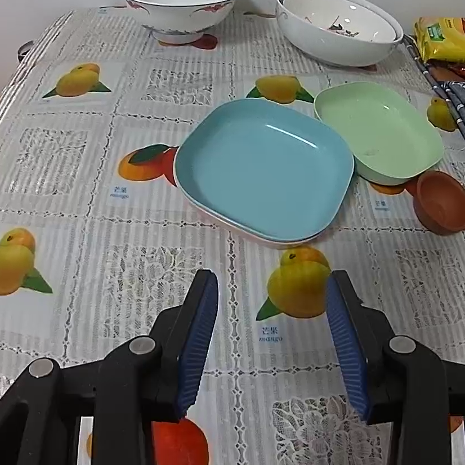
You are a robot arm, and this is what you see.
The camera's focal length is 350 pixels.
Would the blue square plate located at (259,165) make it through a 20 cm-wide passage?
Yep.
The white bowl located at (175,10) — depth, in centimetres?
It's about 35.7 cm away.
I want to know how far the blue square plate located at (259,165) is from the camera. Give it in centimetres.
Maybe 31.9 cm.
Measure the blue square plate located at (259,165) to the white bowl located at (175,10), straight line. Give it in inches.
approx 8.6 in
